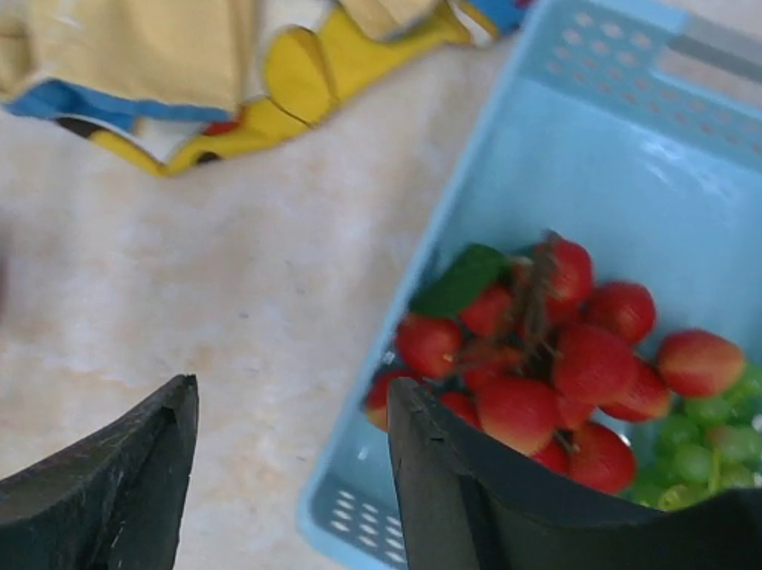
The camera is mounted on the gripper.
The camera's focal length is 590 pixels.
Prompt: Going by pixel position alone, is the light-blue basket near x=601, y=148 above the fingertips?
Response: Yes.

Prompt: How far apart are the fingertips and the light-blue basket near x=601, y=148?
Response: Around 28.7 centimeters.

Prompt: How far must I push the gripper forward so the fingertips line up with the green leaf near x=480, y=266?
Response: Around 11.2 centimeters.

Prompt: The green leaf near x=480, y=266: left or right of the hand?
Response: Right.

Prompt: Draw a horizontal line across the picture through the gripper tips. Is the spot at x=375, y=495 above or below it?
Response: Below.

